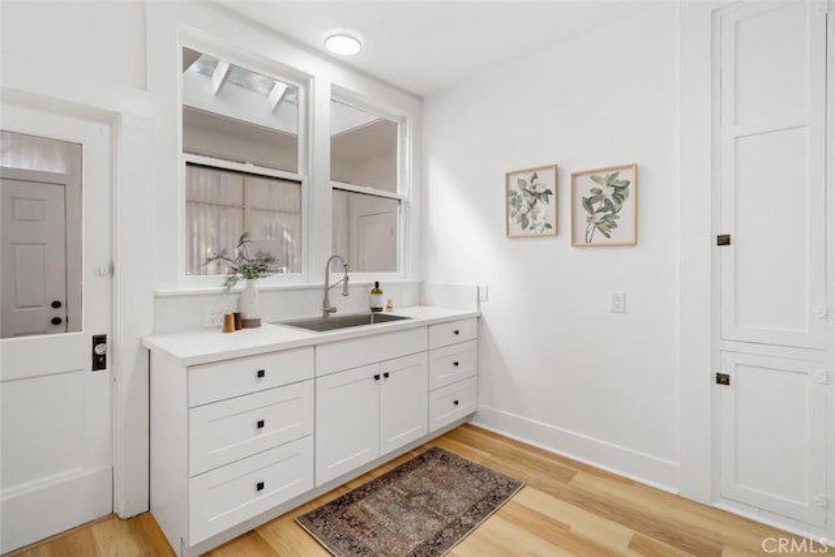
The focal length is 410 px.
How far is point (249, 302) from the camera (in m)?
2.281
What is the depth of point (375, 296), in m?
3.051
